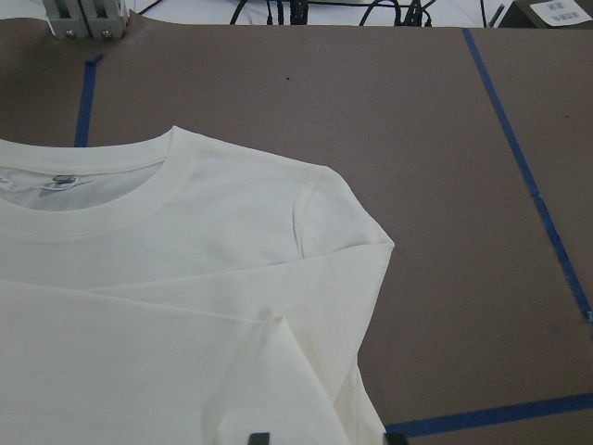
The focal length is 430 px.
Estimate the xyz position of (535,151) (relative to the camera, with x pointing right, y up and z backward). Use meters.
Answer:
(0.235, 0.072, -0.424)

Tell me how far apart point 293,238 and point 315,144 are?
10.0cm

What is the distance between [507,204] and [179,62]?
33.6cm

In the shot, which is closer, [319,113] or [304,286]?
[304,286]

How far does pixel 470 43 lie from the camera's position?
1.613ft

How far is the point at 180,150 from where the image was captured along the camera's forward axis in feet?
1.21

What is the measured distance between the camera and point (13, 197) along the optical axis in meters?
0.33

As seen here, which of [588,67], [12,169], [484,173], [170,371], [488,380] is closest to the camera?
[170,371]

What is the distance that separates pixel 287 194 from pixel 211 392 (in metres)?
0.17

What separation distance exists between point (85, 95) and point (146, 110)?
0.06m

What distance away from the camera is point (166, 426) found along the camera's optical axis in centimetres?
26.8

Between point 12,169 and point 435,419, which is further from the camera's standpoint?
point 12,169

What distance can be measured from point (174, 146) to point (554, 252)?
339 millimetres

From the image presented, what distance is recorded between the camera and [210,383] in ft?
0.93

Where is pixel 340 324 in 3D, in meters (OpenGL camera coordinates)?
(0.032, -0.073, -0.315)

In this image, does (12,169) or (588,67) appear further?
(588,67)

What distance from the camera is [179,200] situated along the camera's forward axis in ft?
1.14

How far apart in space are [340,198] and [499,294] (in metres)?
0.15

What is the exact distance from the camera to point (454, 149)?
16.20 inches

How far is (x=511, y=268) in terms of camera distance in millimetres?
358

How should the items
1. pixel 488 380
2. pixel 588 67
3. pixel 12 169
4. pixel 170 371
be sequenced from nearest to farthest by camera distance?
pixel 170 371 < pixel 488 380 < pixel 12 169 < pixel 588 67

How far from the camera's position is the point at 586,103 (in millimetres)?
469

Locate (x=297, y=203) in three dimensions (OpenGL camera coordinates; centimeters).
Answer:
(0.1, 1.8, -36.0)
